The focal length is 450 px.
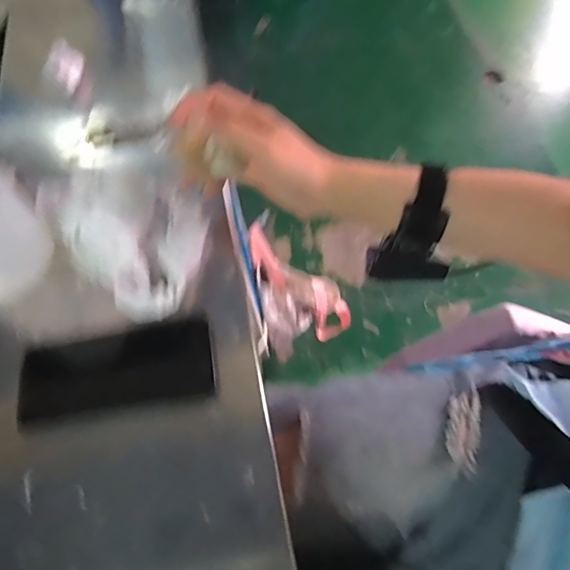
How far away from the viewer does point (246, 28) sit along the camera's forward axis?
172.6 centimetres

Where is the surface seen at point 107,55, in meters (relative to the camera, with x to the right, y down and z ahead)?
(-0.257, -0.332, 0.661)

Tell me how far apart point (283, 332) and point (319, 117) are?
45.90 inches

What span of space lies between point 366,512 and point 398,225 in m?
0.250

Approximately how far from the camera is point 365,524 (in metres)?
0.394

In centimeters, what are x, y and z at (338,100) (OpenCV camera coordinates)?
(21.3, -72.6, 177.6)

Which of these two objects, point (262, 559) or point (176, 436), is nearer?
point (262, 559)

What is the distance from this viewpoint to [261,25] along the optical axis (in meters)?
1.723

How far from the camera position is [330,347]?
1.157 m

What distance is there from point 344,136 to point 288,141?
1.631 metres

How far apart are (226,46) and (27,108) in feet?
4.451

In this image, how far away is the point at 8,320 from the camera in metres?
0.389

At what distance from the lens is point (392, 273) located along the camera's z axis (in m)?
0.395

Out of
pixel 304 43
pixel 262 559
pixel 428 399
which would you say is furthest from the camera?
pixel 304 43

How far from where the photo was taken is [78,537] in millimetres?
310

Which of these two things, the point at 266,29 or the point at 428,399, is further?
the point at 266,29

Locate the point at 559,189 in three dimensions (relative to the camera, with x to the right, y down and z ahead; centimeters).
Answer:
(20.7, -7.2, 33.5)

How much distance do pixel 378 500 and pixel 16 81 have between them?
0.611 m

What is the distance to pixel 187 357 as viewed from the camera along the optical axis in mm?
362

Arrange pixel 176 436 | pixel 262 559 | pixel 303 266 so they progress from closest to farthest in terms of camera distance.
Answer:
pixel 262 559 → pixel 176 436 → pixel 303 266

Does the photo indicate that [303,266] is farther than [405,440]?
Yes

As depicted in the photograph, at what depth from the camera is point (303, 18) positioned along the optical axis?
170.4 centimetres

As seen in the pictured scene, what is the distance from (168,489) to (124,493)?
32 millimetres
